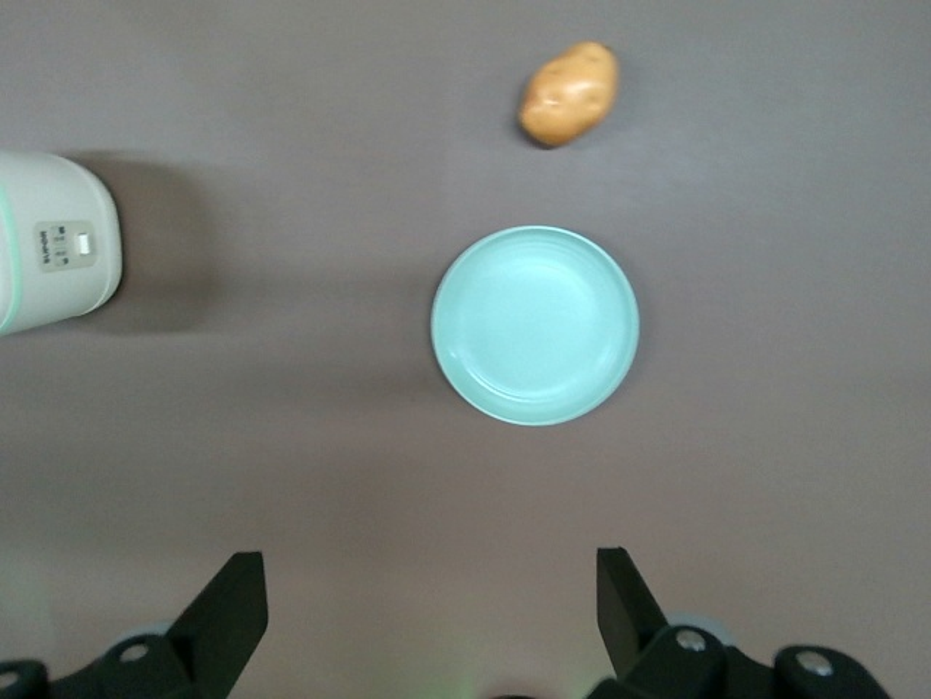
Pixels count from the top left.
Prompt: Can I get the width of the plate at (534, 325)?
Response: 0.202 metres.

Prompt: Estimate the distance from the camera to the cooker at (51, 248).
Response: 0.480 metres.

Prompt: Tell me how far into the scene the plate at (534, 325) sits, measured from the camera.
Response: 0.560 metres.

